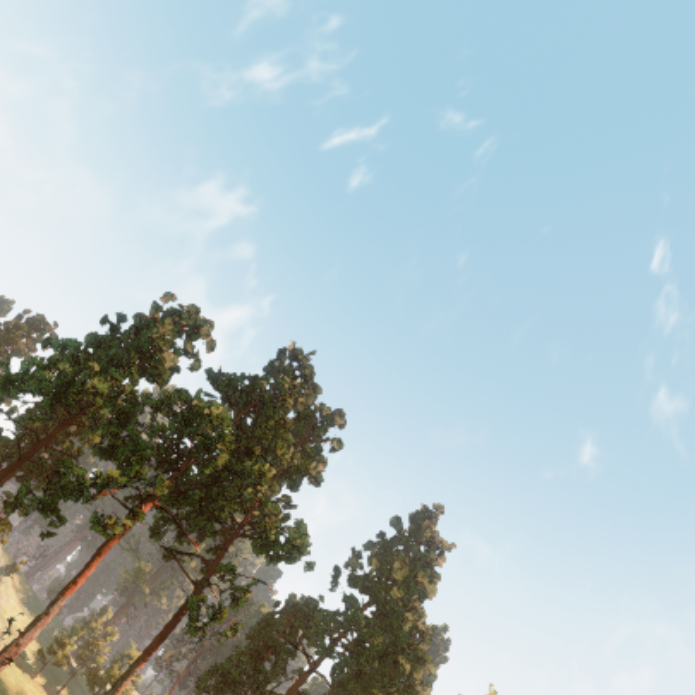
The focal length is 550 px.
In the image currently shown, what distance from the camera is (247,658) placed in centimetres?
5275

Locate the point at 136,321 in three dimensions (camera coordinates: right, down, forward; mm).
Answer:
(-15997, -1748, 41572)

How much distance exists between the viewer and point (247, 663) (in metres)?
53.5

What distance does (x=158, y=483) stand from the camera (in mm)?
36739

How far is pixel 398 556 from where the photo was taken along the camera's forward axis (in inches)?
2364

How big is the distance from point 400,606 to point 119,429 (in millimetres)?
34138

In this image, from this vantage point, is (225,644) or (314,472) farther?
(225,644)

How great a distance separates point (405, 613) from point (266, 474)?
854 inches

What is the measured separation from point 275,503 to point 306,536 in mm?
4124

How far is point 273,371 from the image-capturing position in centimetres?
5174

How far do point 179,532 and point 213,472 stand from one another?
5.77 m

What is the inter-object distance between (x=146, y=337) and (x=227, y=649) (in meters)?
57.5

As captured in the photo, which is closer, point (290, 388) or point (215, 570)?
point (215, 570)

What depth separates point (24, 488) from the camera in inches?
1332

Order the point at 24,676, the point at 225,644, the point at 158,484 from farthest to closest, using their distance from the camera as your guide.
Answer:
the point at 225,644 > the point at 24,676 > the point at 158,484

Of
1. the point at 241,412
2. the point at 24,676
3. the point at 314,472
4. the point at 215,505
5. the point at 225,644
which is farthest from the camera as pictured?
the point at 225,644

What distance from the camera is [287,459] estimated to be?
4455 centimetres

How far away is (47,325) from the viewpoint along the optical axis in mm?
66656

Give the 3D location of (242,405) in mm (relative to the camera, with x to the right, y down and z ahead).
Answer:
(-8914, 5152, 46233)

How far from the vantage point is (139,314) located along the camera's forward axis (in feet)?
138

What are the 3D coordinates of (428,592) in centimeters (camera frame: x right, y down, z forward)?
(850, 2628, 5694)

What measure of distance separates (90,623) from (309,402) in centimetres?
4972

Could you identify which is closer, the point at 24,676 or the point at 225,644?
the point at 24,676
